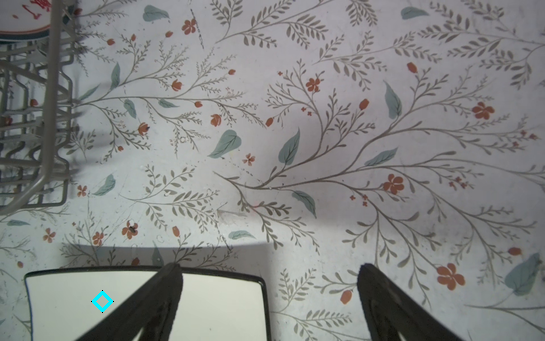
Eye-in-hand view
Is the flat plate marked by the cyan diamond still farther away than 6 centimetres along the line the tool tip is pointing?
nope

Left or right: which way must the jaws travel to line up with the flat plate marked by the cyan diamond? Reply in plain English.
Relative to my fingers, the flat plate marked by the cyan diamond is on my left.

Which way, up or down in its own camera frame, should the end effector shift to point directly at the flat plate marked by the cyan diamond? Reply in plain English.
In the camera picture, the vertical way to aim at the flat plate marked by the cyan diamond is down.

